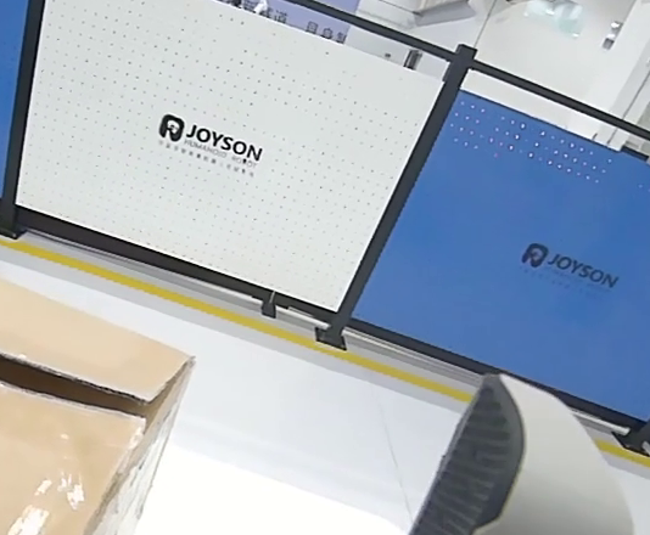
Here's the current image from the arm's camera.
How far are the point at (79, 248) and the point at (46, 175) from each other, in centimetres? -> Roughly 32.4 centimetres
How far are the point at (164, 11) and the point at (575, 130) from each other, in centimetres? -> Roughly 155.5 centimetres
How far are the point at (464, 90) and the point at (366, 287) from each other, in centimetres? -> Roughly 81.5 centimetres
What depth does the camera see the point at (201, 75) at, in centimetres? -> Roughly 221.9 centimetres
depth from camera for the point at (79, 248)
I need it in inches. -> Roughly 94.0 inches
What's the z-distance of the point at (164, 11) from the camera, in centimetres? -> Roughly 213.6 centimetres
